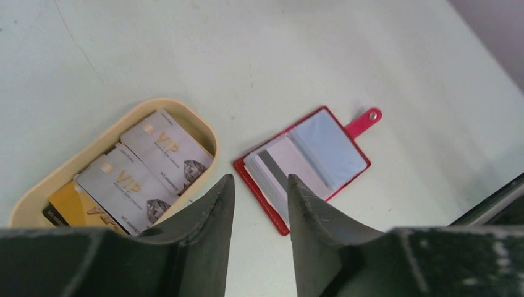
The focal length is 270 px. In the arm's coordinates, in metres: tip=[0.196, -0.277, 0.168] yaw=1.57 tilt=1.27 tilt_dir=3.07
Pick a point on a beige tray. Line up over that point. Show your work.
Beige tray: pixel (26, 218)
Going straight down, the gripper lands at: (229, 219)
Error right in the picture ≈ -0.181 m
Error up in the picture ≈ -0.008 m
Picture right, in the arm's axes = (cos(yaw), sin(yaw)) = (cos(1.57), sin(1.57)) = (0.001, 1.000)
Picture up, in the arm's axes = (-sin(yaw), cos(yaw)) = (-1.000, 0.001)
Move = error right · picture right + error up · picture up = -0.181 · (0.001, 1.000) + (-0.008) · (-1.000, 0.001) = (0.008, -0.181) m
Goal = tip + move = (0.196, -0.277) + (0.008, -0.181) = (0.204, -0.458) m
Distance to move = √(0.008² + (-0.181)²) = 0.181 m
Lined up already (within 0.02 m)? 0.181 ≥ 0.02, so no
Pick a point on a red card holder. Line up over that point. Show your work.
Red card holder: pixel (353, 129)
Going straight down, the gripper lands at: (229, 219)
Error right in the picture ≈ 0.167 m
Error up in the picture ≈ 0.125 m
Picture right, in the arm's axes = (cos(yaw), sin(yaw)) = (cos(1.57), sin(1.57)) = (0.001, 1.000)
Picture up, in the arm's axes = (-sin(yaw), cos(yaw)) = (-1.000, 0.001)
Move = error right · picture right + error up · picture up = 0.167 · (0.001, 1.000) + 0.125 · (-1.000, 0.001) = (-0.125, 0.167) m
Goal = tip + move = (0.196, -0.277) + (-0.125, 0.167) = (0.071, -0.110) m
Distance to move = √((-0.125)² + 0.167²) = 0.209 m
Lined up already (within 0.02 m)? 0.209 ≥ 0.02, so no
